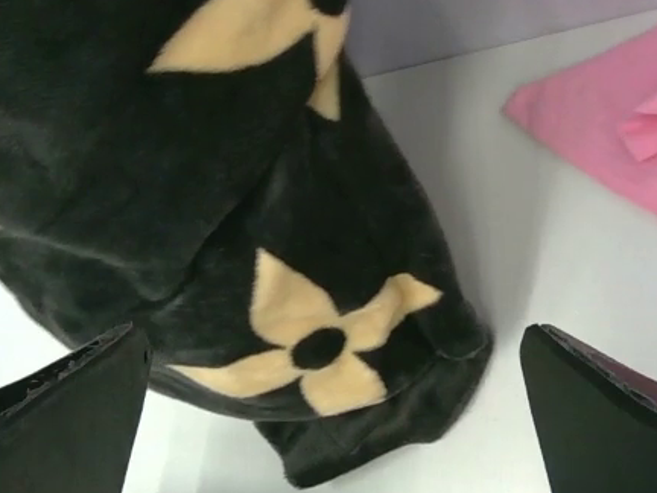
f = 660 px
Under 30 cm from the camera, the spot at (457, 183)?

No

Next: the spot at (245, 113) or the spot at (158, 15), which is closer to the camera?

The spot at (158, 15)

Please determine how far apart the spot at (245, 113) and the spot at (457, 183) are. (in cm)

About 24.4 cm

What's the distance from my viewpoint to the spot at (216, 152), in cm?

About 29.1 cm

